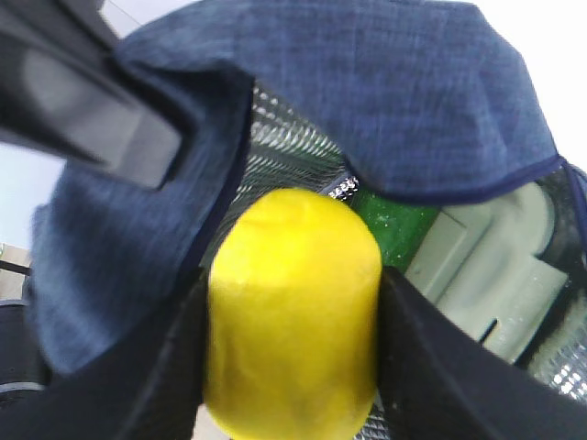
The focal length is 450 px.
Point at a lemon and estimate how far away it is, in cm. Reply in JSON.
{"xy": [296, 270], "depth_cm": 10.4}
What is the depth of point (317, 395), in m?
0.103
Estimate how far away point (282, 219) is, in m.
0.113
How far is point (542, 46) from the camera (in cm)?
37.6
